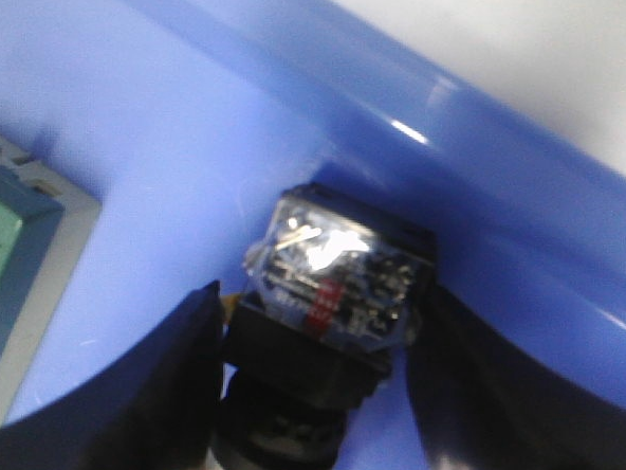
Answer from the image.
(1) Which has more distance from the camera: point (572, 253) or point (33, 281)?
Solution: Of point (33, 281) and point (572, 253), the one sitting further away is point (33, 281).
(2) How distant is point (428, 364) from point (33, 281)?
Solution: Measured point to point, point (33, 281) and point (428, 364) are 10.2 centimeters apart.
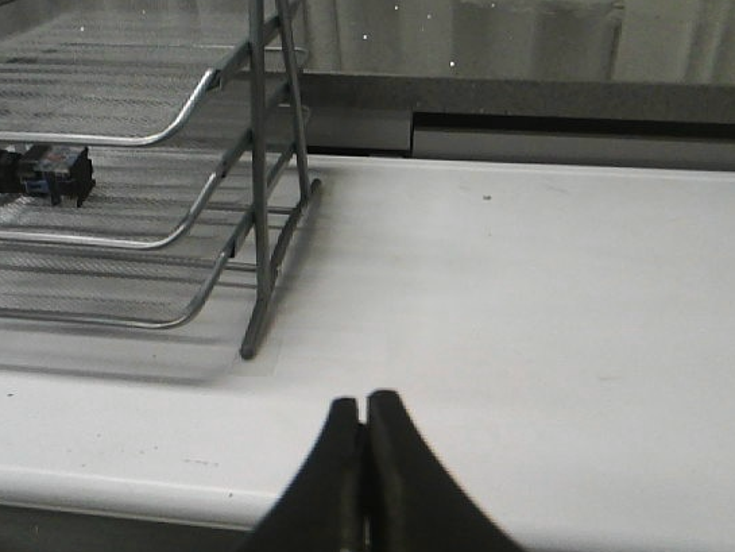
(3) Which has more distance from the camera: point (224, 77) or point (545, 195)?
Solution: Of point (545, 195) and point (224, 77), the one sitting further away is point (545, 195).
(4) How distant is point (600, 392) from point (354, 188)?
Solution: Measured point to point, point (354, 188) and point (600, 392) are 34.3 centimeters apart.
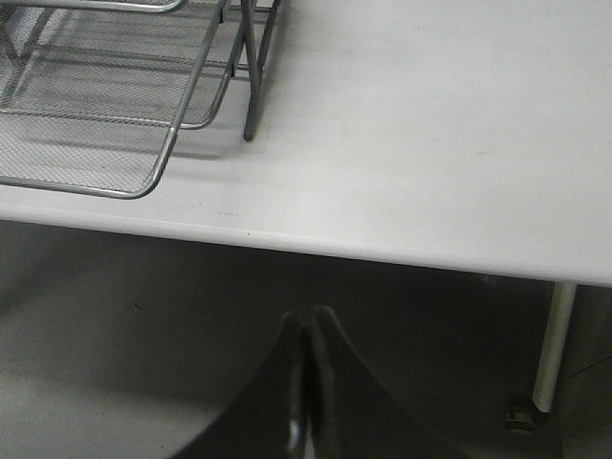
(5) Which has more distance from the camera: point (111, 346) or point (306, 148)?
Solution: Of point (306, 148) and point (111, 346), the one sitting further away is point (111, 346).
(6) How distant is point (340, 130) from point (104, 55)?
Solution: Measured point to point, point (104, 55) and point (340, 130) are 30.1 centimeters apart.
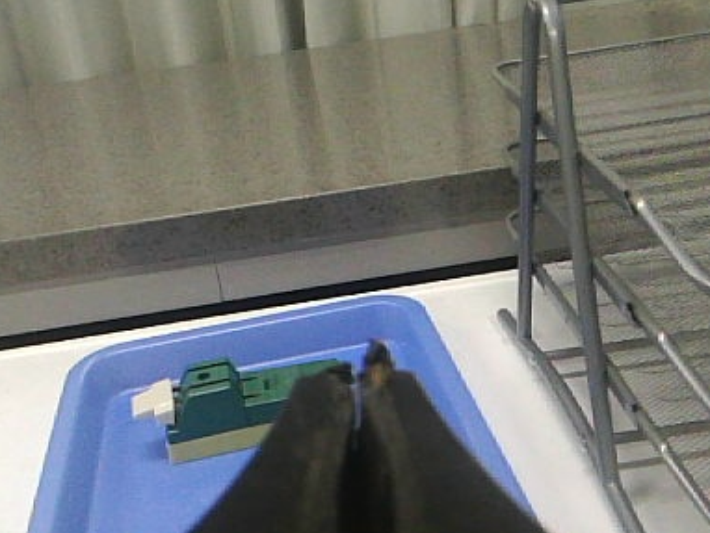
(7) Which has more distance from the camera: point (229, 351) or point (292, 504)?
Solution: Of point (292, 504) and point (229, 351), the one sitting further away is point (229, 351).
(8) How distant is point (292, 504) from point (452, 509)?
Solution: Measured point to point, point (452, 509) and point (292, 504) are 1.5 centimeters apart.
